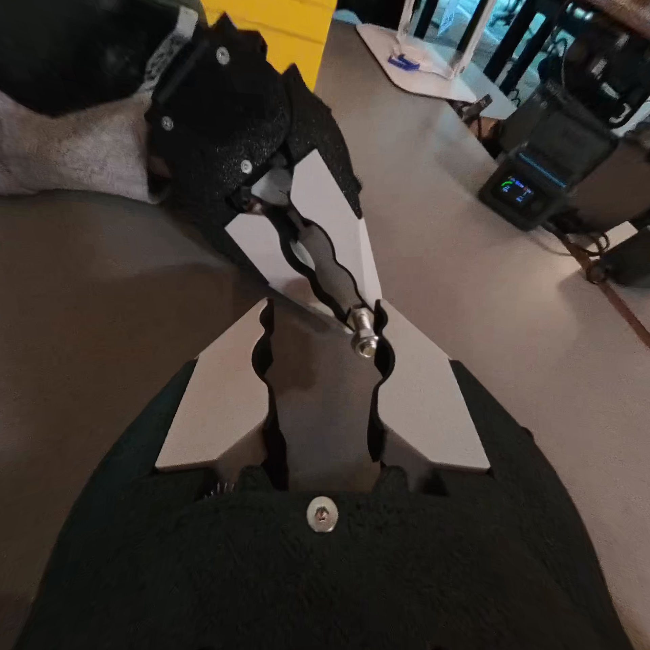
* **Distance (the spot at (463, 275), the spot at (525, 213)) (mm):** 124
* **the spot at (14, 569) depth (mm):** 106
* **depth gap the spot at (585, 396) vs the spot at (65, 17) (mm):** 161
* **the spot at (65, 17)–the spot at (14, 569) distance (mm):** 181
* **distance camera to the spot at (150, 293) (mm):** 173
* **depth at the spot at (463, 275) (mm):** 254
